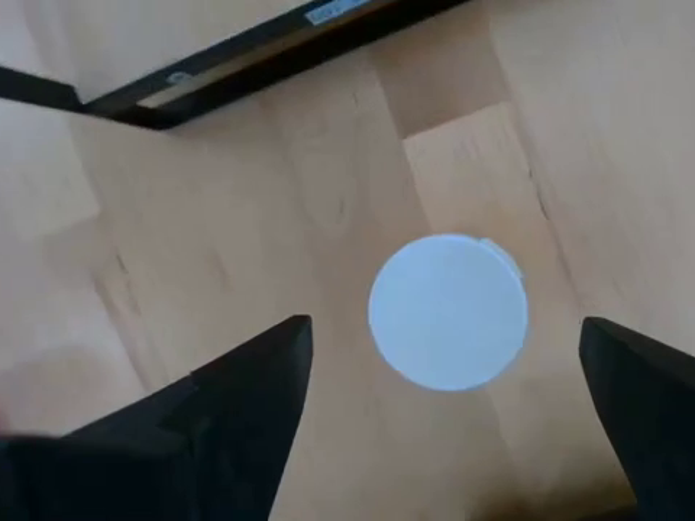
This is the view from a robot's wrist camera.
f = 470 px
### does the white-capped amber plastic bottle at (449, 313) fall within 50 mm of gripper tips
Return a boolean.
true

